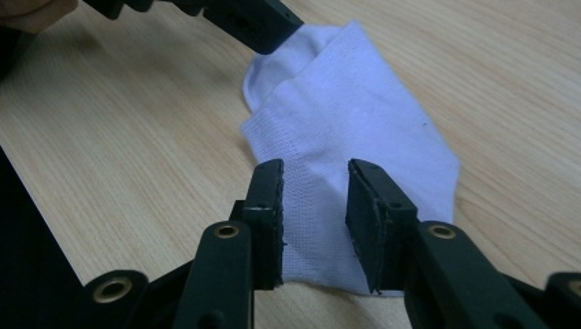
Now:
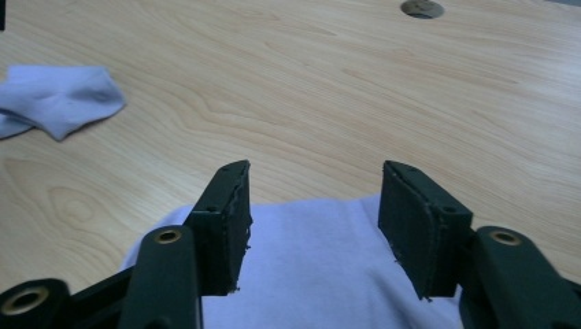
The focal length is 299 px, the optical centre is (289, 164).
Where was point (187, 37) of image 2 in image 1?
out of view
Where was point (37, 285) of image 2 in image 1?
on the gripper
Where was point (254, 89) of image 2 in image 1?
out of view
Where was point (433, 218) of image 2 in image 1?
on the gripper
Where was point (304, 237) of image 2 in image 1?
[445, 70]
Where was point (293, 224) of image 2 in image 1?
[433, 56]
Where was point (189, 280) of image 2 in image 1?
on the gripper
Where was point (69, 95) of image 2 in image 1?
out of view
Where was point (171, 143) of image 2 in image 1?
out of view
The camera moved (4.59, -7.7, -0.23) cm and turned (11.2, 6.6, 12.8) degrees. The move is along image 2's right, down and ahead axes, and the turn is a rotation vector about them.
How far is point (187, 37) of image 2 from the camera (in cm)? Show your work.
Match in image 1: out of view, so can't triangulate
Estimated depth ≈ 32.6 cm
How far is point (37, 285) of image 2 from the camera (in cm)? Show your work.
Match in image 1: it moves with the camera, so can't triangulate
Estimated depth ≈ 5.6 cm
